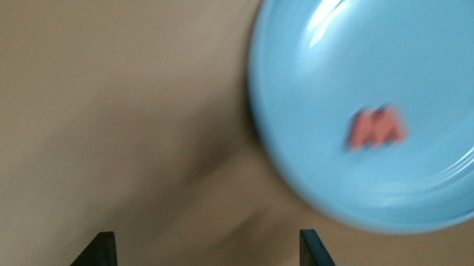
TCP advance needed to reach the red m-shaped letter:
4cm
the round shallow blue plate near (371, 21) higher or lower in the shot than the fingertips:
higher
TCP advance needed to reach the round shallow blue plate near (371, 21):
4cm
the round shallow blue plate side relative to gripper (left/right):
right
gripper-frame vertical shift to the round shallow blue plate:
up: 12cm
